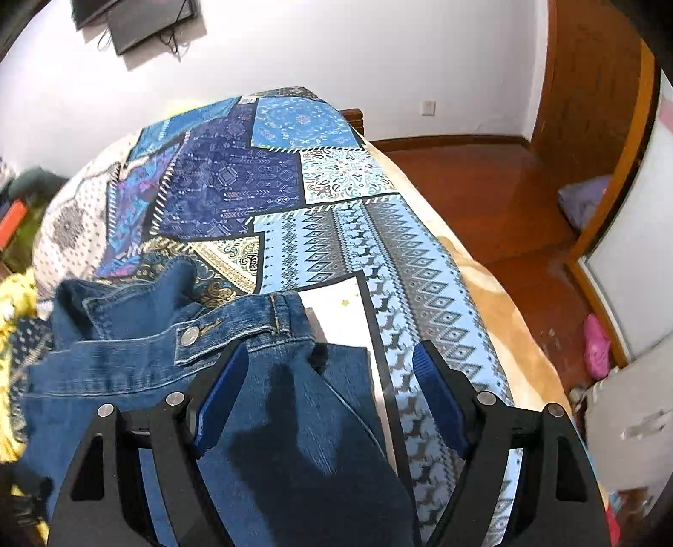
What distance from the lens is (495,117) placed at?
1268mm

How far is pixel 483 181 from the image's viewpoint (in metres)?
1.19

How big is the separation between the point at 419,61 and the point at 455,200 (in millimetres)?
763

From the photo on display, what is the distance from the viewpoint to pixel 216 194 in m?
0.34

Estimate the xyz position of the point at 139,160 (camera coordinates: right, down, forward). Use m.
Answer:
(-0.417, -0.244, 0.404)

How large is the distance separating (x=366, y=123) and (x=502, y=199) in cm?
80.8

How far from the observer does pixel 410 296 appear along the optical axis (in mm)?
218

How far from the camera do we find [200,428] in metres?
0.06

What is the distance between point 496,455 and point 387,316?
0.539 feet

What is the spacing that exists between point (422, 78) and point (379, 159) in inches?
43.08

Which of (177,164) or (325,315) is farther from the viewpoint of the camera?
(177,164)

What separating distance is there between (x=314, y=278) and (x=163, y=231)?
0.23 m

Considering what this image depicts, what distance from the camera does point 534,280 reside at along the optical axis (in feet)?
2.66

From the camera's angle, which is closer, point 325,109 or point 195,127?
point 195,127

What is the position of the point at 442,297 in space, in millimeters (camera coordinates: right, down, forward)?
(91, 20, 212)

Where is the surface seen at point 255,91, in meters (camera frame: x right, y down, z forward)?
(-0.372, -0.859, 0.981)

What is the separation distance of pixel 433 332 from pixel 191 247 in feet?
0.93

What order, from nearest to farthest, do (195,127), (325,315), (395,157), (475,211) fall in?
(325,315) → (195,127) → (475,211) → (395,157)

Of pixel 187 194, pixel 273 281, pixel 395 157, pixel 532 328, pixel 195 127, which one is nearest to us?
pixel 273 281

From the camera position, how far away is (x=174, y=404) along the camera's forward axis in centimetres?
6.4

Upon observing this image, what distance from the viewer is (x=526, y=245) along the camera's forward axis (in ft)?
2.99

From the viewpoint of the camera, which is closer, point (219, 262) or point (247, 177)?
point (219, 262)

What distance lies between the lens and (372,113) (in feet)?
3.95
